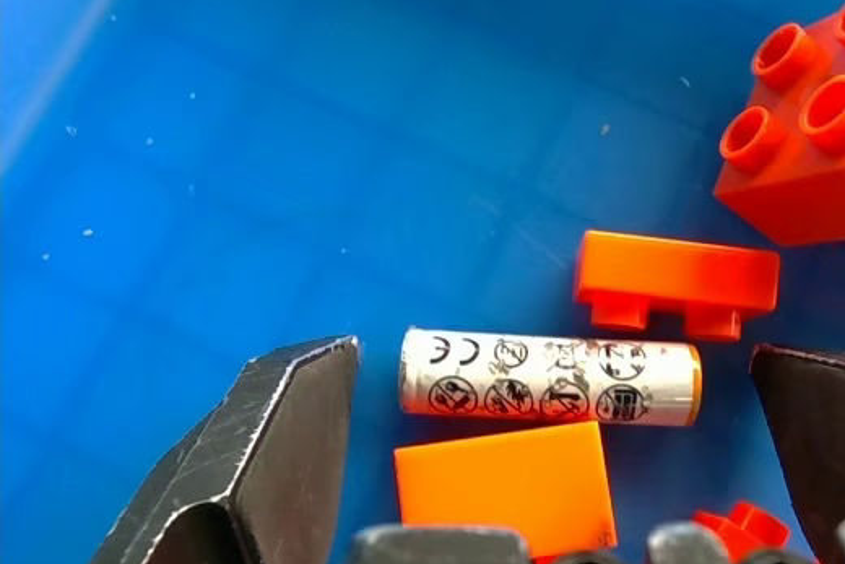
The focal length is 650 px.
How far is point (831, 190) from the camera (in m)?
0.092
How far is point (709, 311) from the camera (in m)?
0.105
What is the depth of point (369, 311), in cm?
11.2
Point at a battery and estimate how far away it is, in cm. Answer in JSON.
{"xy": [457, 373], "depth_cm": 9.9}
